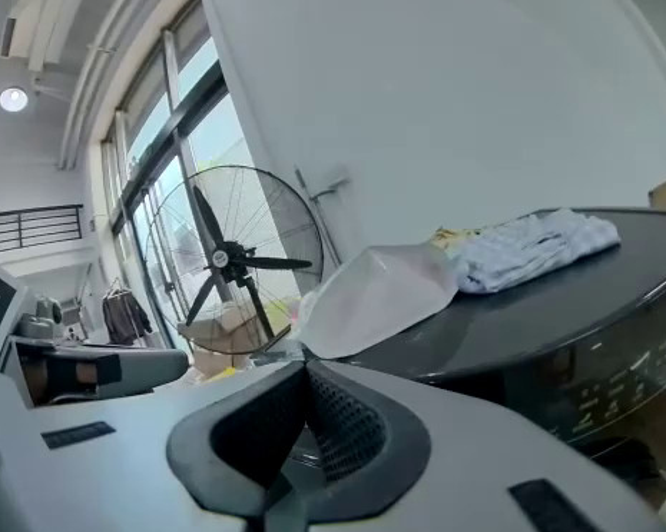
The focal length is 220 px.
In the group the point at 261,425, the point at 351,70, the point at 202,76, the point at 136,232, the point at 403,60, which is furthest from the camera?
the point at 136,232

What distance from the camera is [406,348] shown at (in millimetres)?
179

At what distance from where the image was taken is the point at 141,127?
1914 mm

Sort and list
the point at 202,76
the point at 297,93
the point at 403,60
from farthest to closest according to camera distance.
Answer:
the point at 202,76, the point at 297,93, the point at 403,60

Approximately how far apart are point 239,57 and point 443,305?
5.194ft

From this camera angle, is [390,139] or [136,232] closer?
[390,139]

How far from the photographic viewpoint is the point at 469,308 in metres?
0.196

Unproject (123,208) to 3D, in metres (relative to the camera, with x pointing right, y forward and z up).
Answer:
(-2.973, 2.208, 0.806)

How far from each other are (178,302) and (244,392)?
2.538 m

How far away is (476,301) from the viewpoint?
20.3cm

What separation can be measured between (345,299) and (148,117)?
3437 millimetres

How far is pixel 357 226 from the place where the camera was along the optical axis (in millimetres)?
890

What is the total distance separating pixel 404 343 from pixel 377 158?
0.800 m

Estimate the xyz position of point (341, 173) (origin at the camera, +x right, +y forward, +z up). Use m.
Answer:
(0.041, 0.864, 0.389)

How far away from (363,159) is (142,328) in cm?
340.2

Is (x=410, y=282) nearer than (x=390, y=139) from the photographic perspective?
Yes

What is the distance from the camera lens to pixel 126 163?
2116 mm

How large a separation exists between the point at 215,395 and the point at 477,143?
0.964m

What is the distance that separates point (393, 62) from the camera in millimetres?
673

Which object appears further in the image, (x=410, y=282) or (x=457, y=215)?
(x=457, y=215)

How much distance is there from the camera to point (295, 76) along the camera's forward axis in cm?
81.8

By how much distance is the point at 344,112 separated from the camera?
2.611 feet

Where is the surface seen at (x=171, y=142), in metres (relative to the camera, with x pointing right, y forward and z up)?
(-1.617, 1.631, 1.252)
